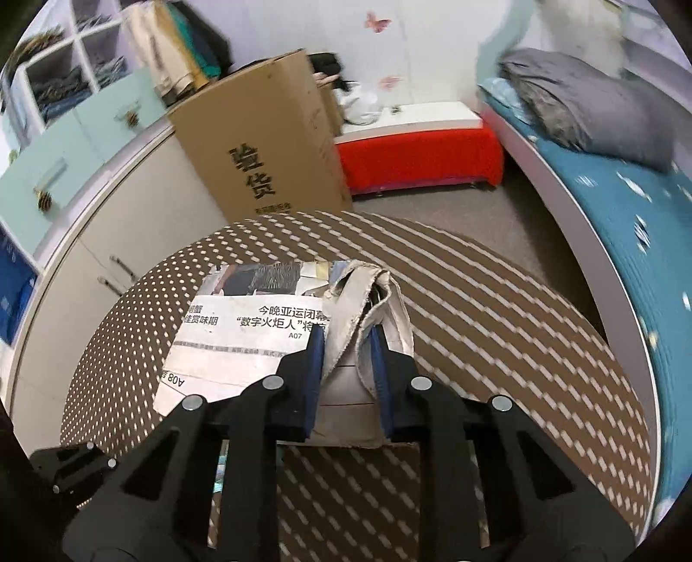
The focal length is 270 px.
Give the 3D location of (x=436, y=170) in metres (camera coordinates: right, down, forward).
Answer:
(0.420, -0.457, 1.160)

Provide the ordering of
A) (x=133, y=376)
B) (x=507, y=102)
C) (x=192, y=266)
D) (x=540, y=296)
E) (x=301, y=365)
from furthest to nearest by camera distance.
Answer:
(x=507, y=102), (x=192, y=266), (x=133, y=376), (x=540, y=296), (x=301, y=365)

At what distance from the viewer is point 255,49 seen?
98.3 centimetres

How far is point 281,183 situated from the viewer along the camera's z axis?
0.89m

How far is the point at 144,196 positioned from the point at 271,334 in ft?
2.62

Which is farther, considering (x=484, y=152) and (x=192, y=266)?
(x=484, y=152)

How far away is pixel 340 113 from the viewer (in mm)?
1090

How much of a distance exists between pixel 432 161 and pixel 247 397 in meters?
1.25

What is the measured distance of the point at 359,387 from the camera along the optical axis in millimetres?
103

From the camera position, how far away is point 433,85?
112.4cm

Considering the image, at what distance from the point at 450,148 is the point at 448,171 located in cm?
12.7

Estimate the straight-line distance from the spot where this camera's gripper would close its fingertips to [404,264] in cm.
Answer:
7.1

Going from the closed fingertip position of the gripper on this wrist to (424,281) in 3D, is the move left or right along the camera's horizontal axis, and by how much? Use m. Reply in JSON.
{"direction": "right", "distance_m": 0.047}

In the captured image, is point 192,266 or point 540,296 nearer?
point 540,296

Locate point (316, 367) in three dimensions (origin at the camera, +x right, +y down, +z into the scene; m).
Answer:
(-0.011, 0.036, 0.091)

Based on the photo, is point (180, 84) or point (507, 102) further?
point (507, 102)

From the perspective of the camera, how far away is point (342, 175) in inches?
44.39

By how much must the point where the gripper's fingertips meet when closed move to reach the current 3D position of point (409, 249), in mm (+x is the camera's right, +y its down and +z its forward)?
(42, -48, 53)

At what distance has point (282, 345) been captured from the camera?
122mm

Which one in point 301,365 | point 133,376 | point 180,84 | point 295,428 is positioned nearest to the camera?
point 295,428

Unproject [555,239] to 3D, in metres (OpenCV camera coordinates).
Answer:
(0.938, -0.123, 0.934)

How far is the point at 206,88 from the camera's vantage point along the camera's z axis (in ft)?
2.17

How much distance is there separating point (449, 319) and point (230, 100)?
2.680ft

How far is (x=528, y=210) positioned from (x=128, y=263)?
1612mm

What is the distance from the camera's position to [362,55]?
1033 mm

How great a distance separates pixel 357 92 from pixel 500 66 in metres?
0.78

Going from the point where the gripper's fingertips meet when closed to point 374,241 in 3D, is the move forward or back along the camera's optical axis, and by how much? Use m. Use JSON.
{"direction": "forward", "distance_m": 0.066}
